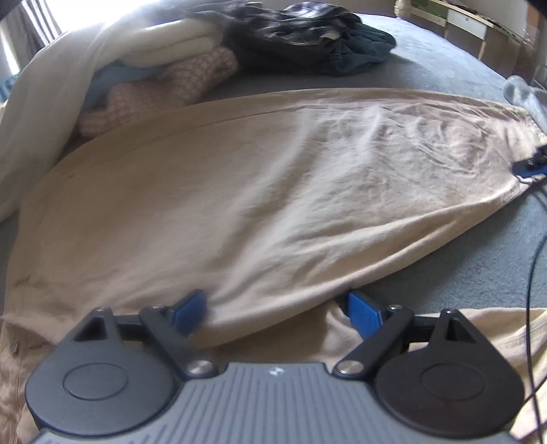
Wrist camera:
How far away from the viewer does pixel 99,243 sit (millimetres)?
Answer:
about 179 millimetres
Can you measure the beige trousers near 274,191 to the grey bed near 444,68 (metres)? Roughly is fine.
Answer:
about 0.46 metres
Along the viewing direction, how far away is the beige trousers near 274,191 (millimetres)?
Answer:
about 189 millimetres
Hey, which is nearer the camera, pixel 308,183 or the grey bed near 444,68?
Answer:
pixel 308,183
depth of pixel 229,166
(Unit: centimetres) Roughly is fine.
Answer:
about 21 centimetres
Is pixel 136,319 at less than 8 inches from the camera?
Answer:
yep
